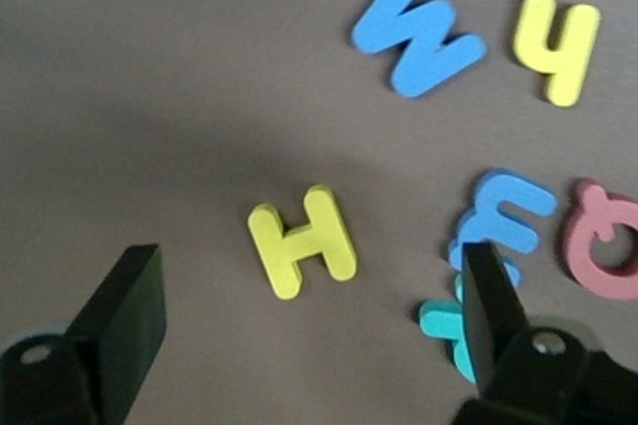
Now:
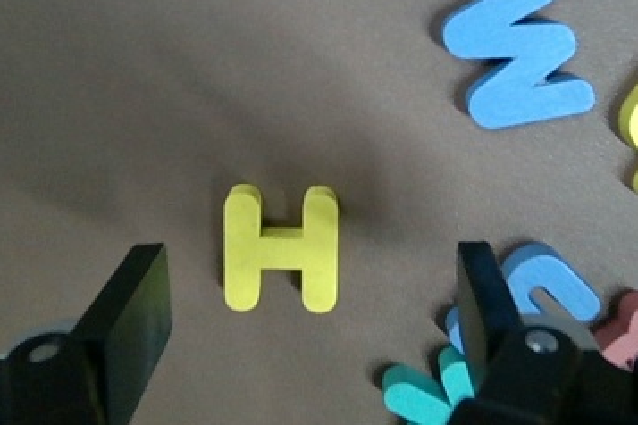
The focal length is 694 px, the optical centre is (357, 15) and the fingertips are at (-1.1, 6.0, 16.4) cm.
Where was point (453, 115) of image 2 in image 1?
[388, 96]
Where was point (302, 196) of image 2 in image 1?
[303, 197]
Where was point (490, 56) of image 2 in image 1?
[395, 43]
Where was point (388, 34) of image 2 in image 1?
[318, 55]
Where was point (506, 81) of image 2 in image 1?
[413, 57]
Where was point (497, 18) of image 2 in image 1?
[388, 14]
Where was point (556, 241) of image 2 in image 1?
[507, 162]
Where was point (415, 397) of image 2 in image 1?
[444, 319]
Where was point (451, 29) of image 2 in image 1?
[359, 35]
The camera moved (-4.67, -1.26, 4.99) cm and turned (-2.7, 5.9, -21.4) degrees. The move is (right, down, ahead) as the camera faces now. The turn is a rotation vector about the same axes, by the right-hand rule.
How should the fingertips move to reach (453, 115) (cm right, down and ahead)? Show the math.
Same point in image 1: (388, 96)
Lens distortion: small
Corrected for the turn = (388, 96) rotated by (2.7, -5.9, 21.4) degrees = (292, 56)
Shift in x = 292 - 453 = -161 px
Pixels from centre = 292 - 357 = -65 px
Depth = (focal length * move right - pixels from centre * move ahead) / shift = (694 * (-4.67) - (-65) * 4.99) / (-161) = (-3240.98 - (-324.35)) / (-161) = -2916.63 / (-161) = 18.1 cm
Right of the camera = (x - centre x) * depth / focal length = (453 - 357) * 18.1 / 694 = 2.5 cm
Down from the camera = (y - centre y) * depth / focal length = (115 - 15) * 18.1 / 694 = 2.6 cm
From the fingertips = (right, down, depth) - fingertips = (2.5, 2.6, 18.1) - (-1.1, 6.0, 16.4) = (3.6, -3.4, 1.7) cm
Between the fingers? no
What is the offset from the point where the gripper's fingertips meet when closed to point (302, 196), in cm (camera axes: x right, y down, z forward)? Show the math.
Same point in image 1: (303, 197)
Lens distortion: small
Corrected for the turn = (303, 197) rotated by (2.7, -5.9, 21.4) degrees = (175, 120)
Shift in x = 175 - 302 = -127 px
Pixels from centre = 175 - 357 = -182 px
Depth = (focal length * move right - pixels from centre * move ahead) / shift = (694 * (-4.67) - (-182) * 4.99) / (-127) = (-3240.98 - (-908.18)) / (-127) = -2332.8 / (-127) = 18.4 cm
Right of the camera = (x - centre x) * depth / focal length = (302 - 357) * 18.4 / 694 = -1.5 cm
Down from the camera = (y - centre y) * depth / focal length = (196 - 15) * 18.4 / 694 = 4.8 cm
From the fingertips = (right, down, depth) - fingertips = (-1.5, 4.8, 18.4) - (-1.1, 6.0, 16.4) = (-0.4, -1.2, 2.0) cm
Between the fingers? no
